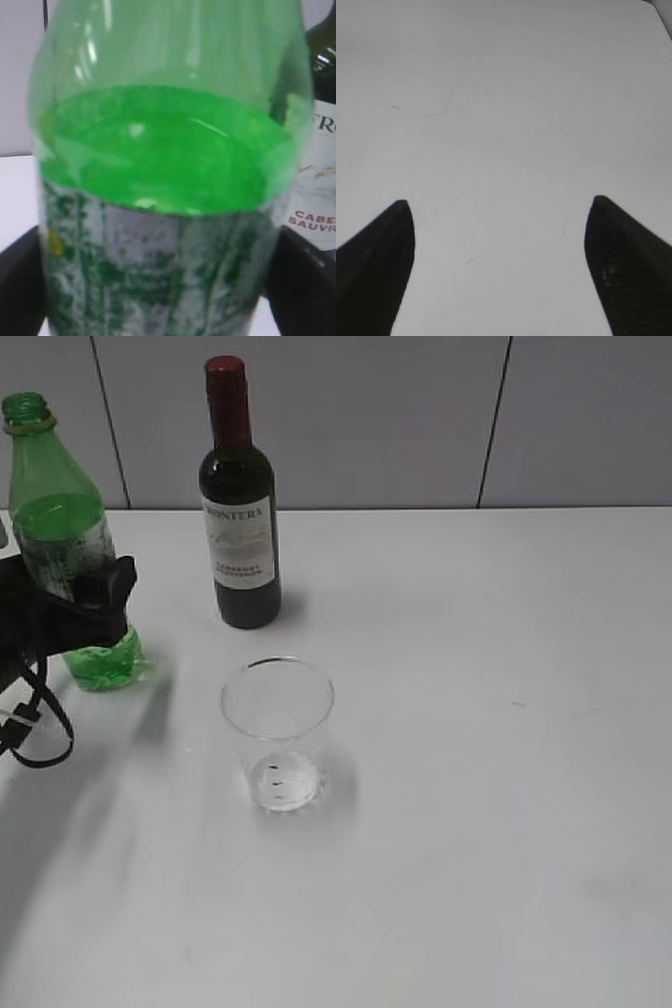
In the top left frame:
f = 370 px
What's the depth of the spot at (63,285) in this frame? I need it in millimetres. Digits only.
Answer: 84
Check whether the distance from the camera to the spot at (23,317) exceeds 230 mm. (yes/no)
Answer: no
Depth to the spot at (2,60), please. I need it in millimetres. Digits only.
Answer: 339
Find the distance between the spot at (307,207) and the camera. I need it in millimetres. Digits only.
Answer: 204
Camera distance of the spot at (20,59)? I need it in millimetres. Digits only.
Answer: 344
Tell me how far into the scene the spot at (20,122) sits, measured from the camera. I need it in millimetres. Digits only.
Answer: 381
